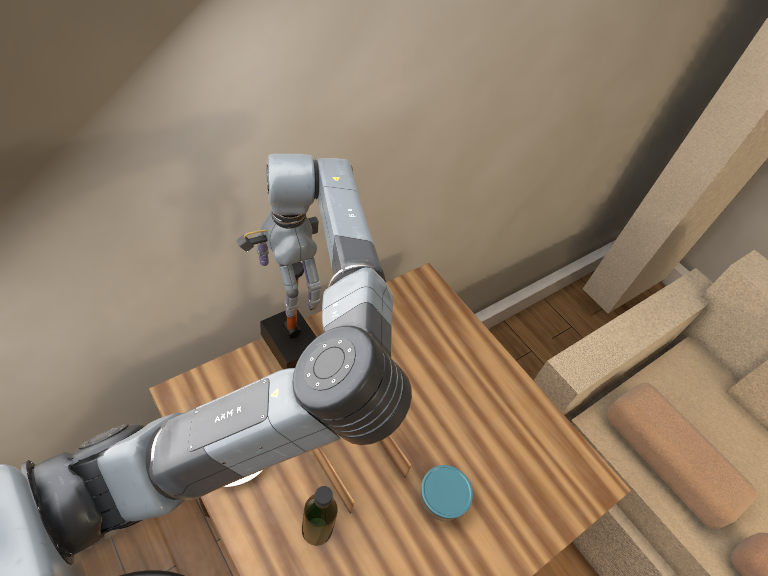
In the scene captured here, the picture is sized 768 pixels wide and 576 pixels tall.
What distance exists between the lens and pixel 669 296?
207.4 cm

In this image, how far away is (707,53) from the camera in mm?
2013

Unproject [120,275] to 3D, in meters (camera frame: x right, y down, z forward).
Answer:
(-0.537, -0.025, 1.144)

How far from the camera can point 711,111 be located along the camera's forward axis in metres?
1.949

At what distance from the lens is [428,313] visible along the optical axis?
1566 mm

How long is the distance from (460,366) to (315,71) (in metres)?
0.810

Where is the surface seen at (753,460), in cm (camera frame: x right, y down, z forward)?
(124.4, 58.1, 189.0)

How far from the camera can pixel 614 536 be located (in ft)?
6.115

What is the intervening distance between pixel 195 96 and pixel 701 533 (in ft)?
6.014

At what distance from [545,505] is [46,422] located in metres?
1.188

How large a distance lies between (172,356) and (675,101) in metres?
2.016

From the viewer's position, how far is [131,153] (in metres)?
0.960

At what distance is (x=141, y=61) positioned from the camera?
2.812ft

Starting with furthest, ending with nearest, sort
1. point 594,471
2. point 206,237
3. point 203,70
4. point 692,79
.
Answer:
point 692,79, point 594,471, point 206,237, point 203,70

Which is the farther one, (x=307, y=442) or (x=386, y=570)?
(x=386, y=570)

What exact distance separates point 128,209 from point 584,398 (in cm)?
155.2

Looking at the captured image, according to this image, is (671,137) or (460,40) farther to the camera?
(671,137)

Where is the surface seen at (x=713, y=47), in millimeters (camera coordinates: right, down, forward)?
(1177, -859, 2006)

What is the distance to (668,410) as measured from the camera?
180.8cm

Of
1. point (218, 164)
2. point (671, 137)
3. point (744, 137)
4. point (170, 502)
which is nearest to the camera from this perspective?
point (170, 502)

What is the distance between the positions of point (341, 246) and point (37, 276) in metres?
0.645

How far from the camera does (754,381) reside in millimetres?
1942

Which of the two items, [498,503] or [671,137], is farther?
[671,137]
